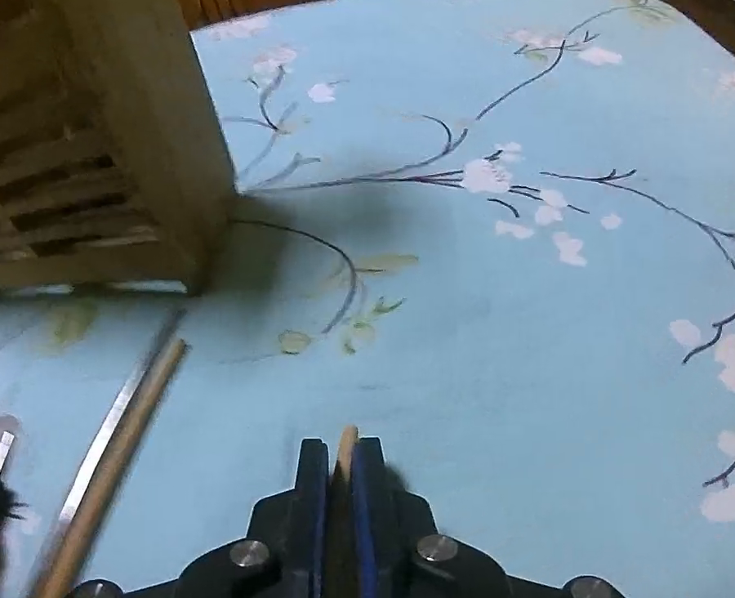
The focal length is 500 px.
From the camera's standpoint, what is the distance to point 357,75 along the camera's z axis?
279 millimetres

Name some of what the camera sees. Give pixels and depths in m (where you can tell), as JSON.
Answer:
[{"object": "tablecloth", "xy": [527, 335], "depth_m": 0.148}, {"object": "wooden chopsticks", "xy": [345, 441]}]

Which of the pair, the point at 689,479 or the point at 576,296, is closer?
the point at 689,479

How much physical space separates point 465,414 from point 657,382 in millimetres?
59

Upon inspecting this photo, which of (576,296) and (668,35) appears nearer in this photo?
(576,296)

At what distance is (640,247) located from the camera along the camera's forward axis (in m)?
0.163

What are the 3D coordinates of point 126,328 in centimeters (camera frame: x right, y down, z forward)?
(-9.1, 1.0, 17.5)

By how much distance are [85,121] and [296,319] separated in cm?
9.4

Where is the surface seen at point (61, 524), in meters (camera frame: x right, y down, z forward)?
(-0.095, 0.070, 0.125)

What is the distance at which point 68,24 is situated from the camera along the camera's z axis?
102mm

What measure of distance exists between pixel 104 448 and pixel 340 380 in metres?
0.081

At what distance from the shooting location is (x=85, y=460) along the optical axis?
0.140 metres

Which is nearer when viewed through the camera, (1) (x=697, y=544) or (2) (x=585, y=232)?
(1) (x=697, y=544)

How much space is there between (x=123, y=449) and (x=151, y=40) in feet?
0.436

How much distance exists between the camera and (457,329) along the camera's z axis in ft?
0.501

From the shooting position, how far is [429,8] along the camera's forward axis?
0.344 meters

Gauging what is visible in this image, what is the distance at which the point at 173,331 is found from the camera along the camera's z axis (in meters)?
0.171

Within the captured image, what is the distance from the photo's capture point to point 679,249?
159 mm
